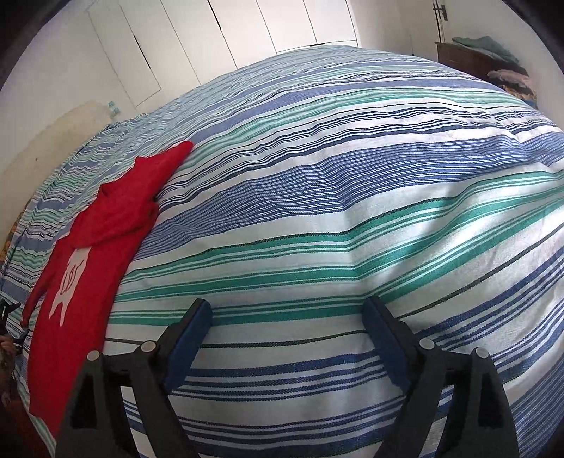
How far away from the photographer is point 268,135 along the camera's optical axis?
220mm

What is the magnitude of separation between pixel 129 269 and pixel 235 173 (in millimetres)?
134

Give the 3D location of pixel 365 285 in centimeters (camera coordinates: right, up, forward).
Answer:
(3.8, -2.0, 9.7)

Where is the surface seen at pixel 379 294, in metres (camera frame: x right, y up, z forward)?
(0.044, -0.024, 0.093)

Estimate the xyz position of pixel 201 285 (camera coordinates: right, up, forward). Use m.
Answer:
(-0.049, -0.025, 0.123)

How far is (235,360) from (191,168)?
8.86 inches

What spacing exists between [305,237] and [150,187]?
0.21 metres

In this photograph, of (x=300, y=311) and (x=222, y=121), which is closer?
(x=300, y=311)

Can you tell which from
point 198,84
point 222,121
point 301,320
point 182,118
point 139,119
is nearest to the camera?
point 301,320

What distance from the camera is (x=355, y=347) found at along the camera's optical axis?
0.08 m

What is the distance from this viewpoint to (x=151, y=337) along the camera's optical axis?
0.11 meters

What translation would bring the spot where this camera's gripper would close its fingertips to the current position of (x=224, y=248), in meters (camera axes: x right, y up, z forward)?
(-0.039, 0.033, 0.006)

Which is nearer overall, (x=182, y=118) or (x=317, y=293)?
(x=317, y=293)

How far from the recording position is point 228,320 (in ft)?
0.34

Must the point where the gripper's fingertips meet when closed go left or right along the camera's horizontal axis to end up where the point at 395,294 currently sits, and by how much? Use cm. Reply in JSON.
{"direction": "right", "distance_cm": 5.0}

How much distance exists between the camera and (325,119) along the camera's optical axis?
0.20 m

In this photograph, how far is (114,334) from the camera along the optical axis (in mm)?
119

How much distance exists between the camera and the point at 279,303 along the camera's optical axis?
4.03 inches

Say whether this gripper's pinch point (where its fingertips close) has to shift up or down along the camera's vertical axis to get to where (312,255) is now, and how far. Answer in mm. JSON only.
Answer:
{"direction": "up", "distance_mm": 30}

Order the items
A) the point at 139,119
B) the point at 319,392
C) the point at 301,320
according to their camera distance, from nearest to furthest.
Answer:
the point at 319,392 < the point at 301,320 < the point at 139,119

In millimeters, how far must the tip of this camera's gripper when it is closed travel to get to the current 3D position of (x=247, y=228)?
53

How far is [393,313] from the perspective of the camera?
0.279 ft

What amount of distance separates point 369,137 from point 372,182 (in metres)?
0.06

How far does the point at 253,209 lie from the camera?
0.15 metres

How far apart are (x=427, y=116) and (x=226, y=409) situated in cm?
29.4

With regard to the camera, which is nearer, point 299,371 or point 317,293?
point 299,371

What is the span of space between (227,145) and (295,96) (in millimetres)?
144
